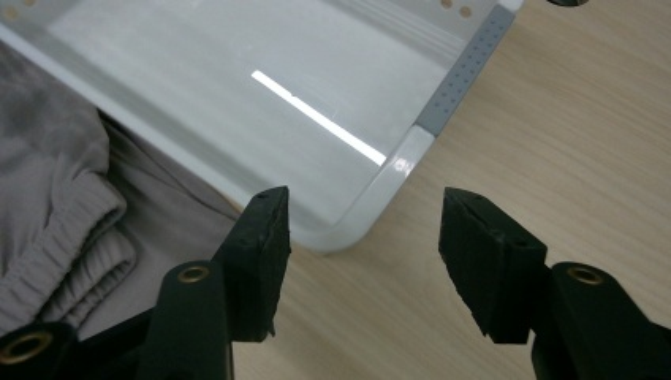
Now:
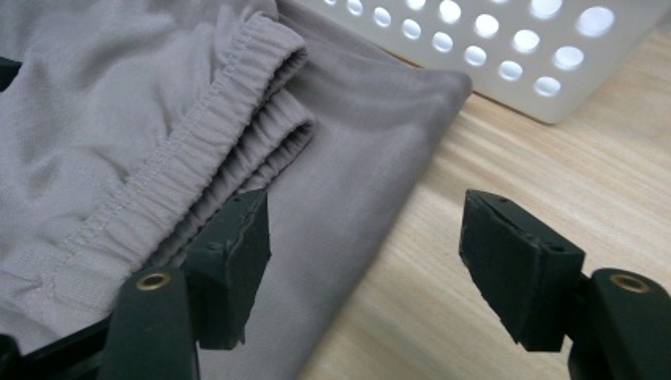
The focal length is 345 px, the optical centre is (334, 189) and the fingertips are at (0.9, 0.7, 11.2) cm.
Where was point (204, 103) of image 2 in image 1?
[38, 247]
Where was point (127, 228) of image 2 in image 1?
out of view
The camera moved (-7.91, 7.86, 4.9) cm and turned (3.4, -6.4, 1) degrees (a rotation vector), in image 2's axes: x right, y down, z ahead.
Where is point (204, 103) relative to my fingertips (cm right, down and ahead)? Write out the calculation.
Same point in image 1: (38, 247)
Lens distortion: small
Without the rotation = (38, 247) rotated by (-3.4, 6.4, -1) degrees = (98, 267)
Parallax in y = 267 - 103 = 164 px
Pixels from centre = 267 - 189 = 78 px
Depth = (focal length * move down - pixels from centre * move ahead) / parallax = (345 * 7.86 - 78 * 4.9) / 164 = (2711.7 - 382.2) / 164 = 2329.5 / 164 = 14.2 cm
Right of the camera = (x - centre x) * depth / focal length = (204 - 334) * 14.2 / 345 = -5.4 cm
Down from the camera = (y - centre y) * depth / focal length = (103 - 189) * 14.2 / 345 = -3.5 cm
Offset = (right, down, depth) - fingertips = (-5.4, -3.5, 14.2) - (0.9, 0.7, 11.2) = (-6.3, -4.2, 3.0) cm
If I closed now, would that point be between the fingertips? no
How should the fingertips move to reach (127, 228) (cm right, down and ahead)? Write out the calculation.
Same point in image 1: out of view, so can't triangulate
Depth by eye ~ 11.9 cm
Right of the camera = (x - centre x) * depth / focal length = (127 - 334) * 11.9 / 345 = -7.1 cm
Down from the camera = (y - centre y) * depth / focal length = (228 - 189) * 11.9 / 345 = 1.3 cm
Offset = (right, down, depth) - fingertips = (-7.1, 1.3, 11.9) - (0.9, 0.7, 11.2) = (-8.0, 0.6, 0.7) cm
If I closed now, would that point be between the fingertips? no
